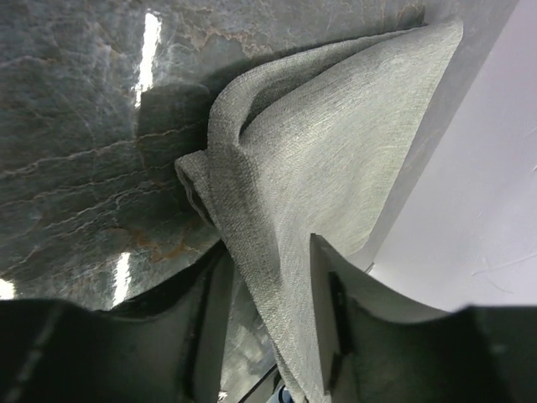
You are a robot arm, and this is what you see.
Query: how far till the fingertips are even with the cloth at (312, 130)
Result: 22 millimetres
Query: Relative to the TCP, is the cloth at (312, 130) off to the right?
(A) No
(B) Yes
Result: (B) Yes
